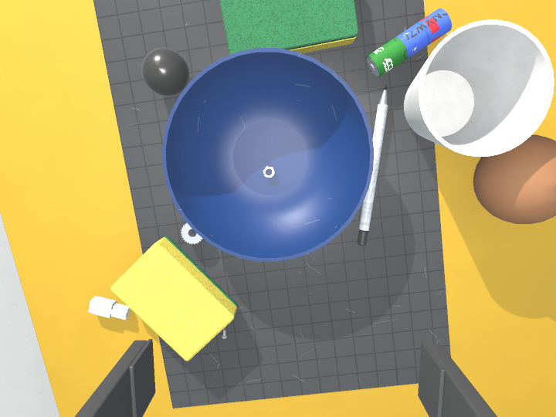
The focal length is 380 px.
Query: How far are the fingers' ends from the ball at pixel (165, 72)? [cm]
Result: 25.5
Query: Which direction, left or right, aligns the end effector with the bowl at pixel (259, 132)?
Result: left
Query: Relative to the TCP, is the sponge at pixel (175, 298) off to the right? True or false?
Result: False.
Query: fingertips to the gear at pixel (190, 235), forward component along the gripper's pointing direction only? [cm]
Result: 20.8
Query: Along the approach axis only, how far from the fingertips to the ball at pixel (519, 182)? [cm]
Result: 15.0
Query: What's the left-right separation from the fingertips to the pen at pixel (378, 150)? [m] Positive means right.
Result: 0.083
